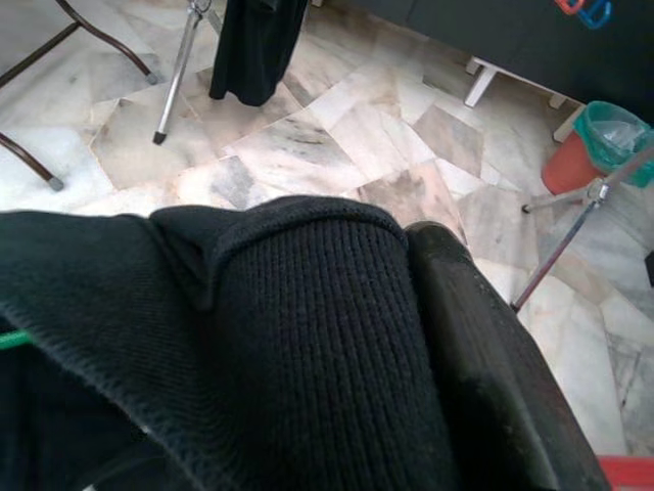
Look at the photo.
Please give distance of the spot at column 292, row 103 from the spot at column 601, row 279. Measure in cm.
114.9
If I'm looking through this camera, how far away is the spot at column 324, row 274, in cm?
6.3
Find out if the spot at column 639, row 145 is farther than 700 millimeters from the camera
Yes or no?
yes
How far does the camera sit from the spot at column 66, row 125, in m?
1.108
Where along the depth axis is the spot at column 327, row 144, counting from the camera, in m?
1.322
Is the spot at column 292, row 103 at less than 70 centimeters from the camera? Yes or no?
no
